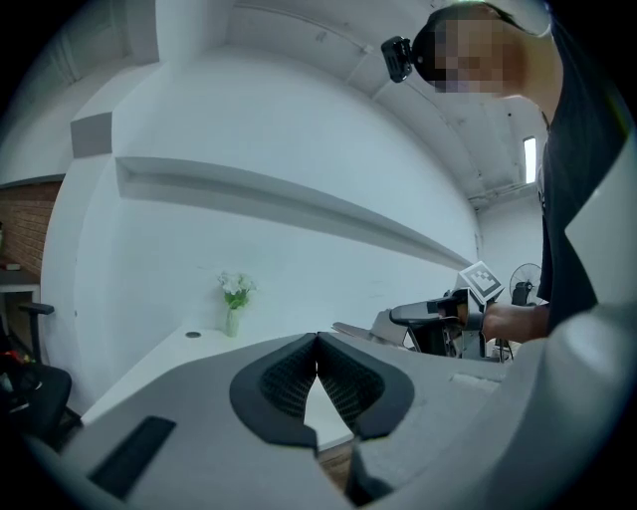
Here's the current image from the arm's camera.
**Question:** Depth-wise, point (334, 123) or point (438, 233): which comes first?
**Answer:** Point (334, 123)

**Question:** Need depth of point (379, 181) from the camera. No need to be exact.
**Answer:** 0.97 m

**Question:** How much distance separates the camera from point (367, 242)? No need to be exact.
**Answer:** 1.04 m

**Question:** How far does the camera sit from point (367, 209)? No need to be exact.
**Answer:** 0.88 m

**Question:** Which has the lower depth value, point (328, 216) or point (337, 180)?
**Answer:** Point (337, 180)

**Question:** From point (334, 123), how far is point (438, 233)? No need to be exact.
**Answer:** 1.41 m

